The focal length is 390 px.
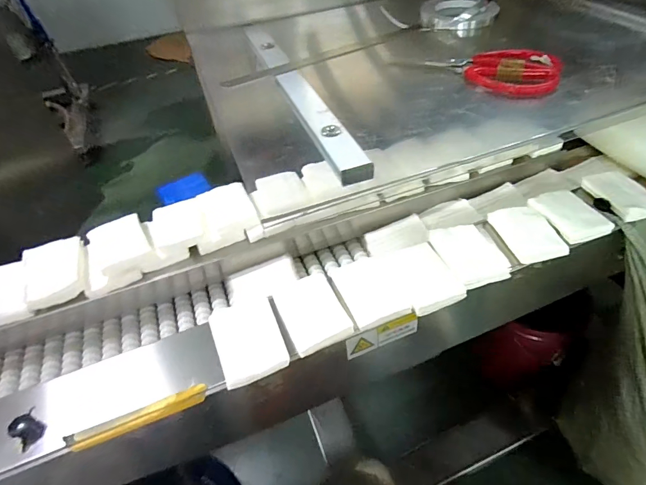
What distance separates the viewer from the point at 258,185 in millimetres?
670

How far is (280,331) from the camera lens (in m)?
0.479

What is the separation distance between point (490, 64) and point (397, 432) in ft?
4.183

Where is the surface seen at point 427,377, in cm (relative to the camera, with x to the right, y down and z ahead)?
(37.5, 48.1, 136.6)

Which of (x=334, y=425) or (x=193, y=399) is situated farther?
(x=334, y=425)

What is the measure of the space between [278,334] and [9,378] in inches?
15.88

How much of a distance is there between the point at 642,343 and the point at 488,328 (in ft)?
2.036

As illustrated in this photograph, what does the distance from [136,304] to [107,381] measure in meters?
0.159

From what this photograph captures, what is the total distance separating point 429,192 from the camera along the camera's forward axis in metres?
0.673

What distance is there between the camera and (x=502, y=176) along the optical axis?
705 millimetres

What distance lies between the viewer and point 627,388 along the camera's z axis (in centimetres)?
74.4

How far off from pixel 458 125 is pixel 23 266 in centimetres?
74.8

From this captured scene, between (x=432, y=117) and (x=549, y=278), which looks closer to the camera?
(x=432, y=117)

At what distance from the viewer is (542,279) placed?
113.1cm

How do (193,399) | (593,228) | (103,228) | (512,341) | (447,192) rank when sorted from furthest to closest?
(512,341) → (447,192) → (103,228) → (593,228) → (193,399)

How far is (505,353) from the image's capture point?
125.1 cm

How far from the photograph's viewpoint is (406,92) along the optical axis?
0.695 metres

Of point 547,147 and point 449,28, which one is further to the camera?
point 547,147

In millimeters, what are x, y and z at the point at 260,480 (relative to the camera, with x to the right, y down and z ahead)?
(-192, 743, 1225)

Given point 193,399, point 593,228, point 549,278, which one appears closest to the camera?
point 193,399

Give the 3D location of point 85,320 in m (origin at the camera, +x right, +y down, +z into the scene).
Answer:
(-0.372, 0.123, 0.630)

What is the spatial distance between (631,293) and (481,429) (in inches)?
33.76

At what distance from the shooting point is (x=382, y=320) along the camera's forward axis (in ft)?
1.596
